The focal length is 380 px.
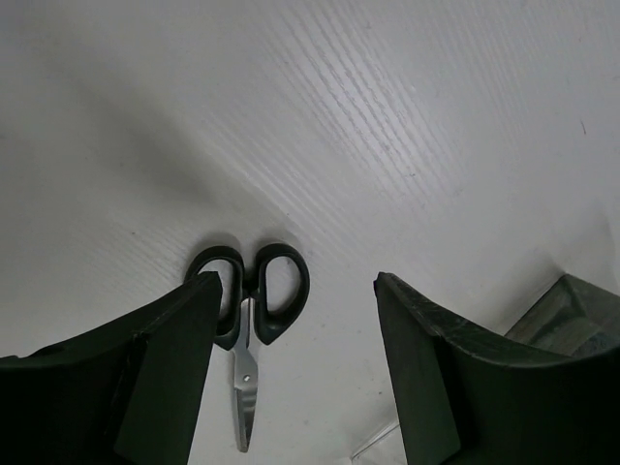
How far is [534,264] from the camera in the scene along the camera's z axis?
263mm

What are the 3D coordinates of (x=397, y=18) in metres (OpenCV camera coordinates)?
(0.037, -0.095, 0.162)

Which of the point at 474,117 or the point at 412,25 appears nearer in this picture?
the point at 412,25

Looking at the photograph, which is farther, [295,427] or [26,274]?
[295,427]

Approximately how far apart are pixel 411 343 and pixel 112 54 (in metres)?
0.14

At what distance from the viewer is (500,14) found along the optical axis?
17.6 cm

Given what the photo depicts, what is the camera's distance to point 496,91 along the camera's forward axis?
0.632 ft

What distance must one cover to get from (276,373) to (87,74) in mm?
182

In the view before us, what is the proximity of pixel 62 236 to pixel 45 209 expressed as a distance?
13 mm

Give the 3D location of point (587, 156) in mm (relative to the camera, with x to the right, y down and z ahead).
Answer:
(170, -51, 232)

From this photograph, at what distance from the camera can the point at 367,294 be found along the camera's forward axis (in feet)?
0.74

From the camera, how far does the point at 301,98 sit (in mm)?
165

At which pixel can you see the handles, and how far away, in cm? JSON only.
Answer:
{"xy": [295, 283], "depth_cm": 20.6}

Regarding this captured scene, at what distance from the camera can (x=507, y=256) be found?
0.820 feet

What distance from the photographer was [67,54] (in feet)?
0.44

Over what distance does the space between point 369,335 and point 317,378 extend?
44mm

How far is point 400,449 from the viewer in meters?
0.31

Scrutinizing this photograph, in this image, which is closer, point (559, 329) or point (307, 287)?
point (307, 287)
